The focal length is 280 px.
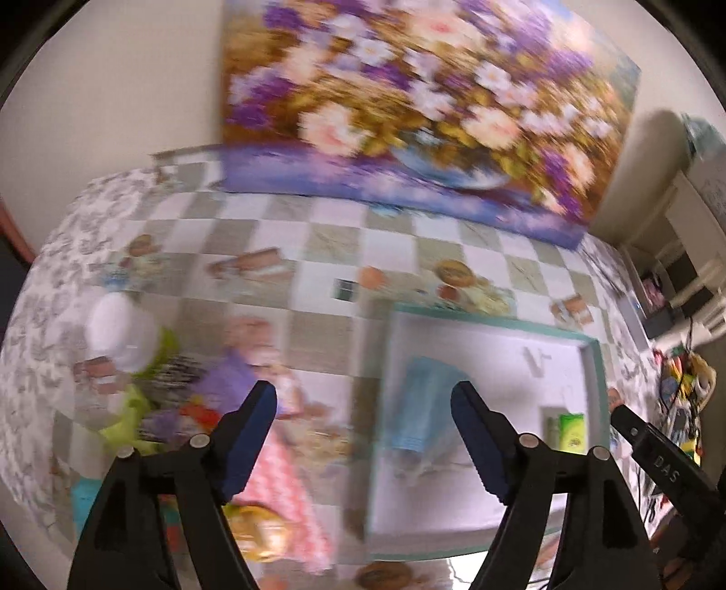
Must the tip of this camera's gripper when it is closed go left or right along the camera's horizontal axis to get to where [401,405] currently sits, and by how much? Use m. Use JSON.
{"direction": "right", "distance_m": 0.034}

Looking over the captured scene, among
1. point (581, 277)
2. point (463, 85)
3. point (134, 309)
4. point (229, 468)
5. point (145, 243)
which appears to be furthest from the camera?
point (581, 277)

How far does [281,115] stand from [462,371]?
1.160ft

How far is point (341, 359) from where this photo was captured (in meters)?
0.26

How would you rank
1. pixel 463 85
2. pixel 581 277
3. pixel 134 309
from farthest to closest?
pixel 581 277 → pixel 463 85 → pixel 134 309

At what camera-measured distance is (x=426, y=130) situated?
282 millimetres

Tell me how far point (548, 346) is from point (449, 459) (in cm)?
18.8

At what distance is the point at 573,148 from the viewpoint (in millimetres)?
258

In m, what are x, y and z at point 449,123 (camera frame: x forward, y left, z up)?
(0.271, -0.108, 0.230)

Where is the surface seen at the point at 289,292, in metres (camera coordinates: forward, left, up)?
(0.284, 0.075, 0.020)

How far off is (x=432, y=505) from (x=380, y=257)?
267 millimetres

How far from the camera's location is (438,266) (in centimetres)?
32.0

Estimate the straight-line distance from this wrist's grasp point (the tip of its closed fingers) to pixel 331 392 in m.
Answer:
0.12

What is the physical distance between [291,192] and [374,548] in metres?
0.42

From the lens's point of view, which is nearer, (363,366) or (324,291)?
(363,366)

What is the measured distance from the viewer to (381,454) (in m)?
0.22

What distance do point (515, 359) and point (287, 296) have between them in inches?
10.10

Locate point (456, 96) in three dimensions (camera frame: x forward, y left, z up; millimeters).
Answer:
(244, -113, 257)

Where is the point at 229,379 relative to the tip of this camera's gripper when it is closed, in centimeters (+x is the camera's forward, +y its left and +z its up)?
(5.1, 9.6, -1.4)

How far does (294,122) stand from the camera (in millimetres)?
278

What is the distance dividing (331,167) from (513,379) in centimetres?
33.4

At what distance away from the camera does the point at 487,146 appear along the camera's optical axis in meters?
0.29

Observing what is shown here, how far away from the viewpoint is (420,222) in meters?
0.35

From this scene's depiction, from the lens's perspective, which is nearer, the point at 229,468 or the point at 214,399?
the point at 229,468

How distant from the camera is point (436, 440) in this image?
0.21 metres

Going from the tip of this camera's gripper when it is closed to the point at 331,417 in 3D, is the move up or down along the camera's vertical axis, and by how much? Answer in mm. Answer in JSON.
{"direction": "down", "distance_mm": 58}
